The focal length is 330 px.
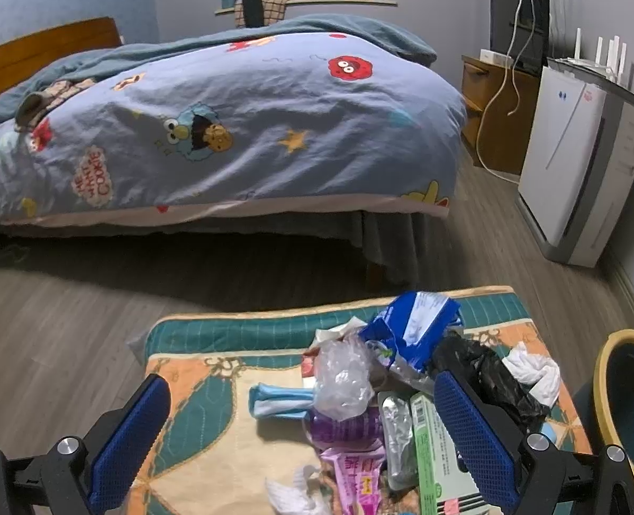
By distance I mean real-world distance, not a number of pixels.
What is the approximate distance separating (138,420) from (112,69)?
1158 mm

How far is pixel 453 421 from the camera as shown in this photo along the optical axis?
0.294 ft

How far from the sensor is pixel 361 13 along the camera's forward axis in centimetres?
227.4

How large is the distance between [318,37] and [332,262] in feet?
1.794

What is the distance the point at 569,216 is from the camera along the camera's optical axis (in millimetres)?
739

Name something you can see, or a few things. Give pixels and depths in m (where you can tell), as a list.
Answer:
- green-and-white box (439, 469): 0.223 m
- blue-and-white pack (414, 326): 0.312 m
- clear bag (342, 376)
- pink wrapper (355, 501): 0.225 m
- black bag (487, 379): 0.255 m

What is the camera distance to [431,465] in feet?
0.747

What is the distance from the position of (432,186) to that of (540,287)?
0.558m

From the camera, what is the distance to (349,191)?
20.36 inches

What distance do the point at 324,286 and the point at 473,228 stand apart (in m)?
0.547

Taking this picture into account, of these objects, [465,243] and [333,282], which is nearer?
[333,282]

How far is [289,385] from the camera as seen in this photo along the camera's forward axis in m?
0.334

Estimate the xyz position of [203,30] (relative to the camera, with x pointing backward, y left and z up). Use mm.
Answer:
(-2454, 1053, 2229)

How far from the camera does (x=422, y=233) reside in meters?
0.673

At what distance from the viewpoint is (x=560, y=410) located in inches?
10.80

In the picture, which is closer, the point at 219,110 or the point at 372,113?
the point at 372,113

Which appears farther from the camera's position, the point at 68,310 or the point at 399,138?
the point at 68,310

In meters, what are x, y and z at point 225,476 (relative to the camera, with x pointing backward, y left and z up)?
(-0.250, 0.087, -0.208)
